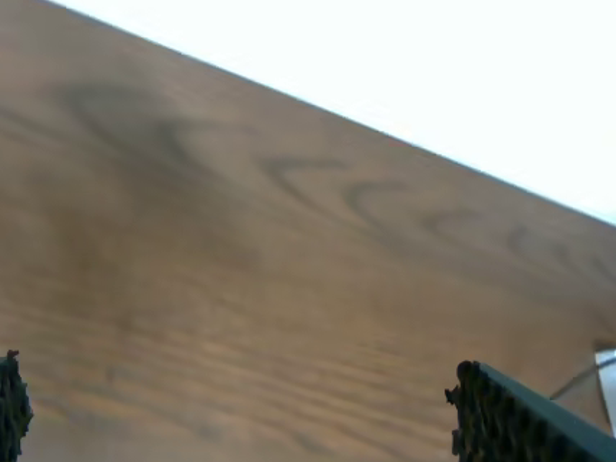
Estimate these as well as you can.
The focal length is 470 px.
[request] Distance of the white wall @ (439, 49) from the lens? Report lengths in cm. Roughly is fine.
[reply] 46 centimetres
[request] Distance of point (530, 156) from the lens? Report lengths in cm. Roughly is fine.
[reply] 61 centimetres
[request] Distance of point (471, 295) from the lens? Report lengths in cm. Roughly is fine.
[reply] 54 centimetres
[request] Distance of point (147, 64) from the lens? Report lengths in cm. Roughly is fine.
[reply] 43 centimetres
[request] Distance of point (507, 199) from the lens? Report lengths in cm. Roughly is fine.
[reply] 65 centimetres
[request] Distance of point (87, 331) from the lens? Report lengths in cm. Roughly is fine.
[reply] 32 centimetres
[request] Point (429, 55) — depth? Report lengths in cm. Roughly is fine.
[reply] 47 centimetres
